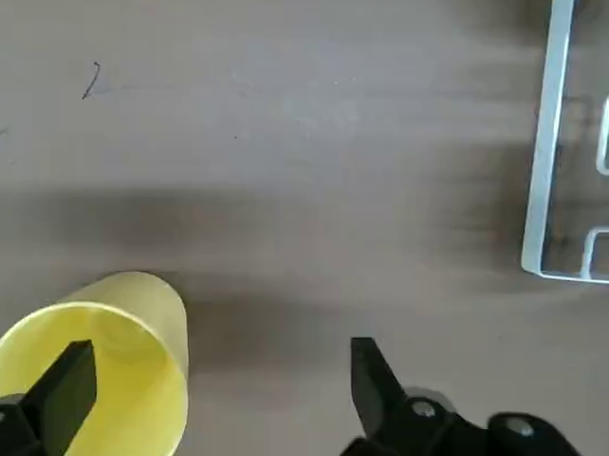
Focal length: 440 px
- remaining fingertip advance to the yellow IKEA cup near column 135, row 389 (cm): 5
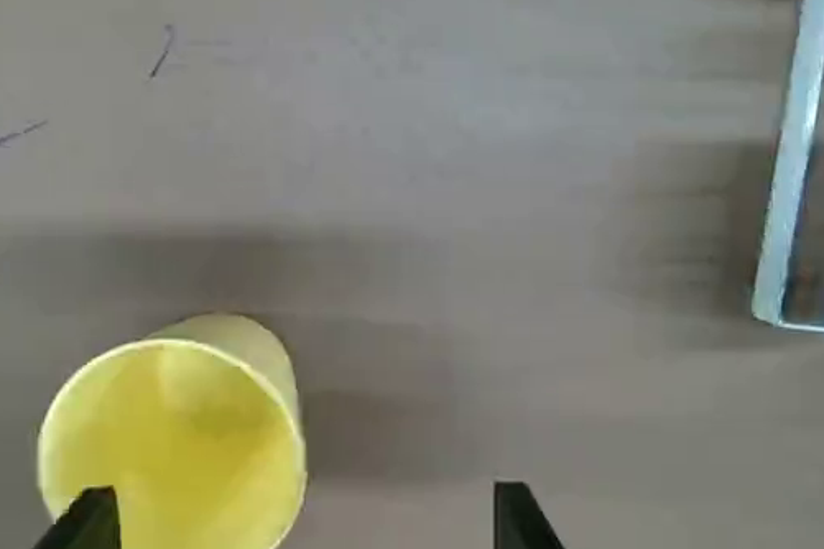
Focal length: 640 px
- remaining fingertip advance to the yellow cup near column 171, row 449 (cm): 8
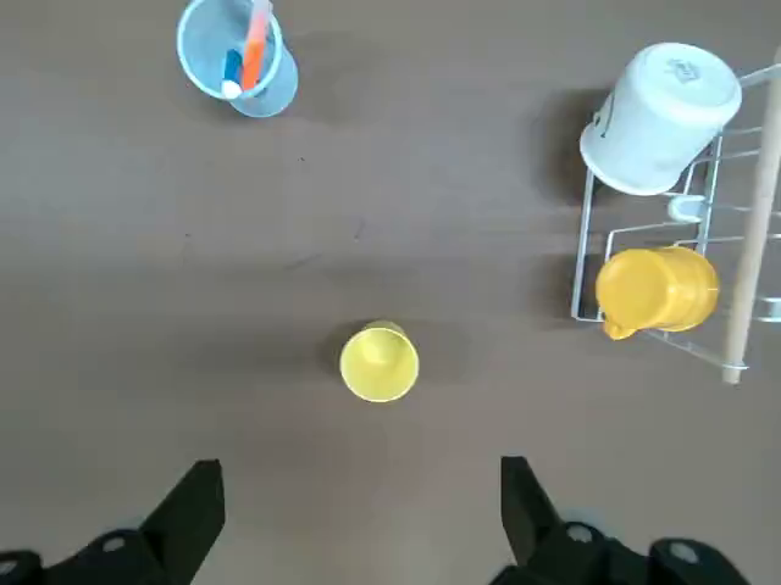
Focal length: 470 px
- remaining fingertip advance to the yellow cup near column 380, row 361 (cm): 32
